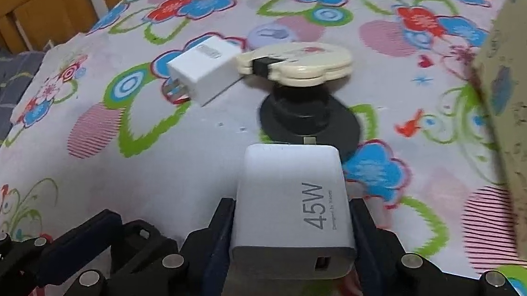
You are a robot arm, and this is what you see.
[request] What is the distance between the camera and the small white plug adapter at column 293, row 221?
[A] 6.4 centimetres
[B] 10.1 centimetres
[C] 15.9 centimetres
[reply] B
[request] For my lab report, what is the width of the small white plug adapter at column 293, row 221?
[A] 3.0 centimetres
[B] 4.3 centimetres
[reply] B
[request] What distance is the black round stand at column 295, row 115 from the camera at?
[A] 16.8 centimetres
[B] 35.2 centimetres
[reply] A
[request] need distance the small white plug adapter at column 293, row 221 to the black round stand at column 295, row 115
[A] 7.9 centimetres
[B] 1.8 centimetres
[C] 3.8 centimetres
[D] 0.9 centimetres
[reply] A
